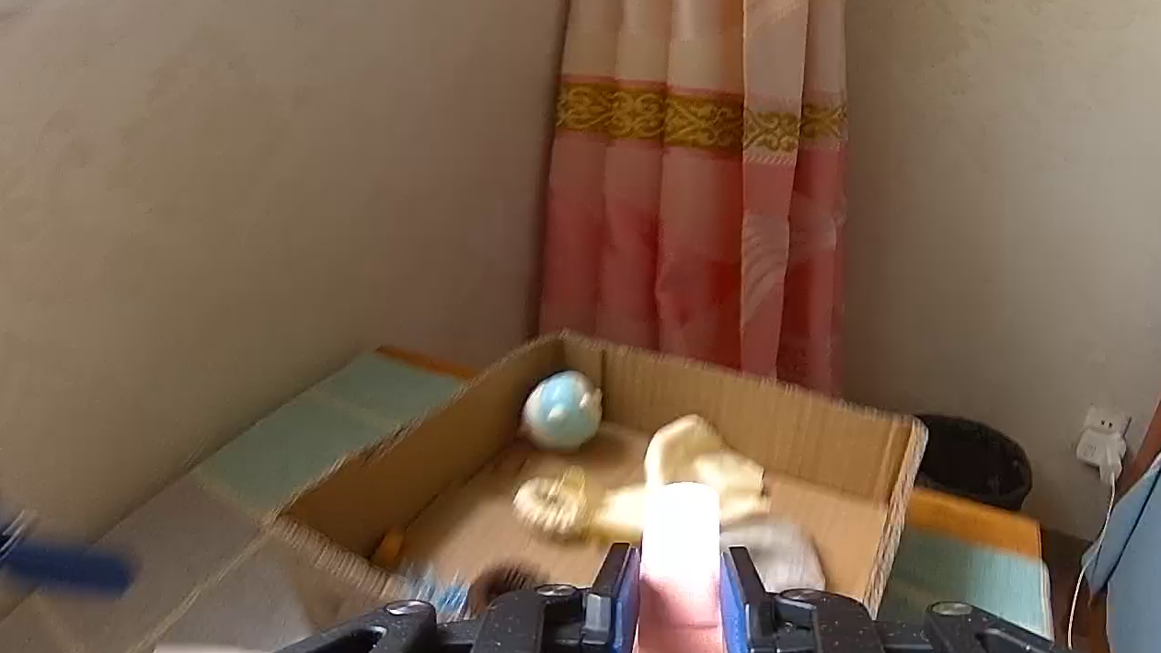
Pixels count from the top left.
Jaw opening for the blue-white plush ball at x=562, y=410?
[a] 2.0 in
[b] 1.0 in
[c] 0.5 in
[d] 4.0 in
a
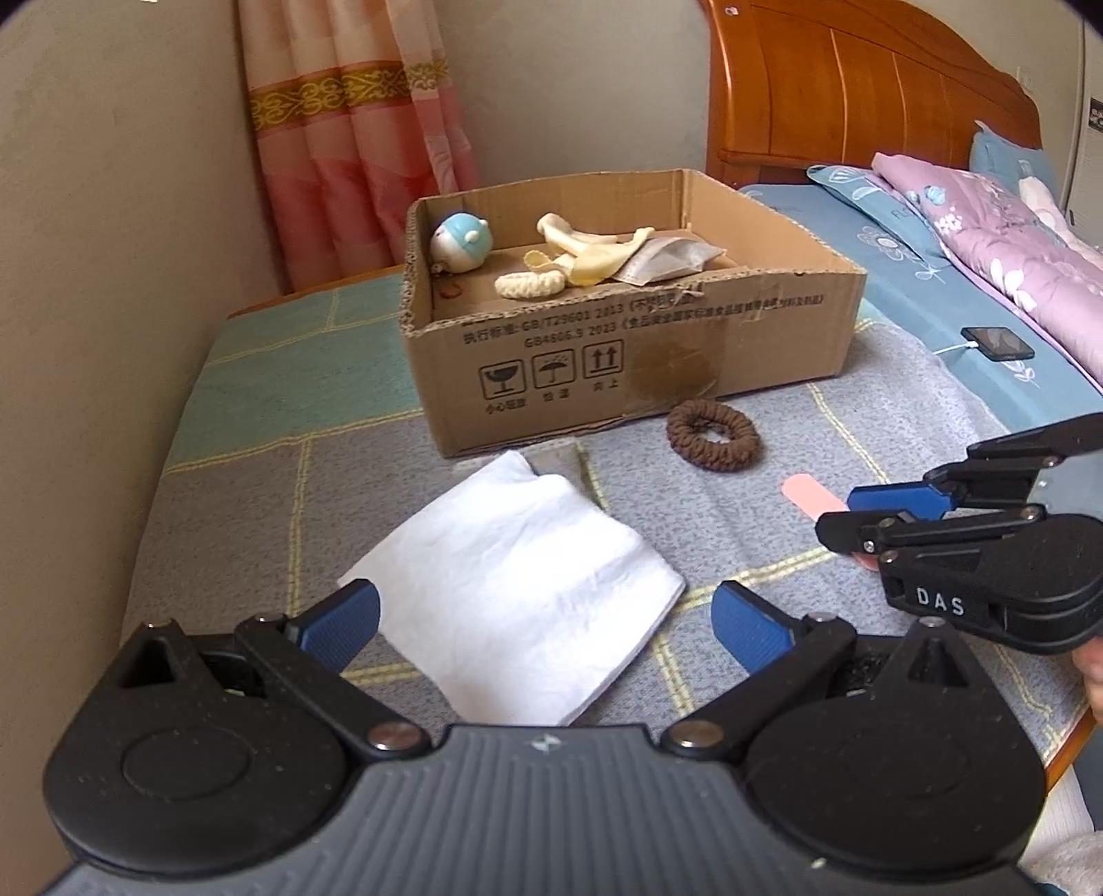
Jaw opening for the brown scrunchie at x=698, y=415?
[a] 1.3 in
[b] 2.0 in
b
